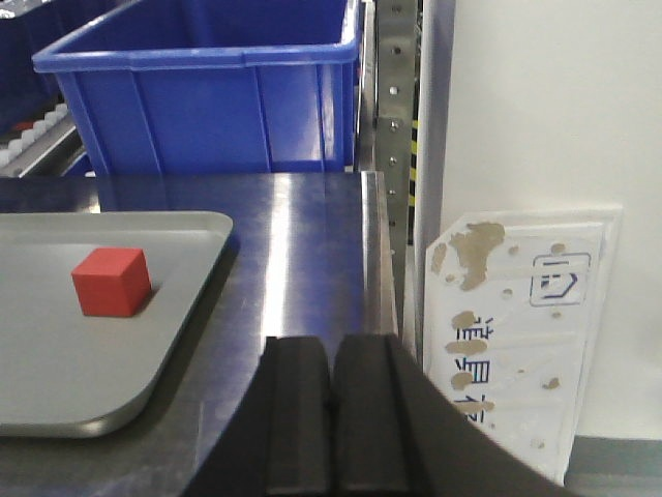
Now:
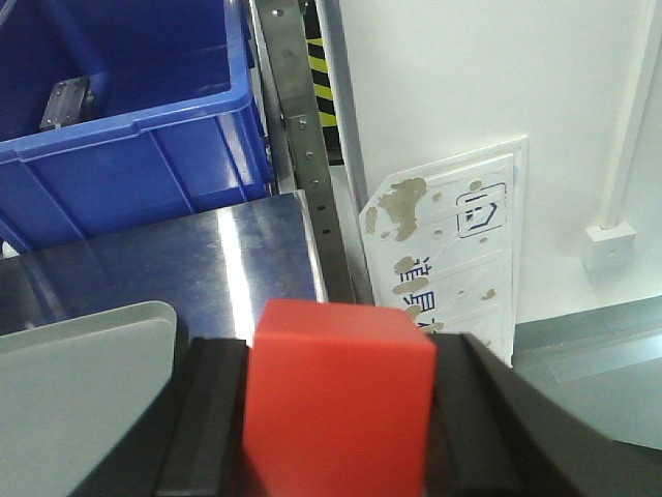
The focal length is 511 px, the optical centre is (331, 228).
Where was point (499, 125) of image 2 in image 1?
[593, 186]
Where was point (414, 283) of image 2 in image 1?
[470, 344]
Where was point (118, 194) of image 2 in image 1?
[206, 131]
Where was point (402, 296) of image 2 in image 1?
[455, 357]
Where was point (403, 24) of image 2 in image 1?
[513, 56]
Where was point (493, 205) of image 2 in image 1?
[573, 277]
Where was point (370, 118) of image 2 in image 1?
[460, 147]
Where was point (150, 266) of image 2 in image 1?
[216, 202]
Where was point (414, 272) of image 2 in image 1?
[472, 332]
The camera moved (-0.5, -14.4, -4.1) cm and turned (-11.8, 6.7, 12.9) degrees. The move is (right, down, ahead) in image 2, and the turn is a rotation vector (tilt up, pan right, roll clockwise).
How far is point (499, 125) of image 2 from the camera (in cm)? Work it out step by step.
In image 1: (593, 186)
Lens distortion: small
With the camera's turn undone = (593, 186) rotated by (11.8, -6.7, -12.9) degrees = (505, 30)
Disparity in y = 30 - 125 = -95 px
Pixels from centre = 30 - 228 = -198 px
Depth = (focal length * move down - pixels from centre * move ahead) / disparity = (511 * (-14.4) - (-198) * (-4.1)) / (-95) = (-7358.4 - 811.8) / (-95) = -8170.2 / (-95) = 86.0 cm
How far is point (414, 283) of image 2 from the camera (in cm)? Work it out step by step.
In image 1: (470, 344)
Lens distortion: small
With the camera's turn undone = (470, 344) rotated by (11.8, -6.7, -12.9) degrees = (416, 210)
Disparity in y = 210 - 283 = -73 px
Pixels from centre = 210 - 228 = -18 px
Depth = (focal length * move down - pixels from centre * move ahead) / disparity = (511 * (-14.4) - (-18) * (-4.1)) / (-73) = (-7358.4 - 73.8) / (-73) = -7432.2 / (-73) = 101.8 cm
